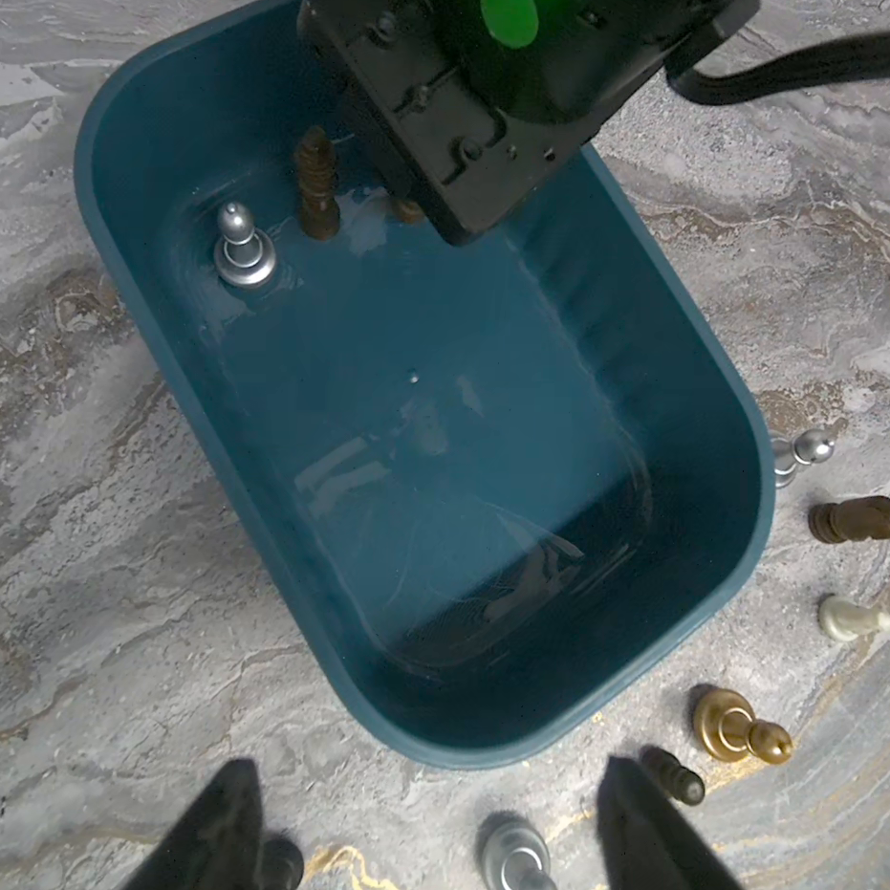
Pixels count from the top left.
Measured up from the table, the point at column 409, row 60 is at 13.0 cm.
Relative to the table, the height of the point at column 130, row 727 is 0.0 cm.
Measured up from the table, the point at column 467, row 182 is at 12.2 cm.
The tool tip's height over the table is 15.3 cm.
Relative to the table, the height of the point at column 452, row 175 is 12.2 cm.
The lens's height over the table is 25.6 cm.
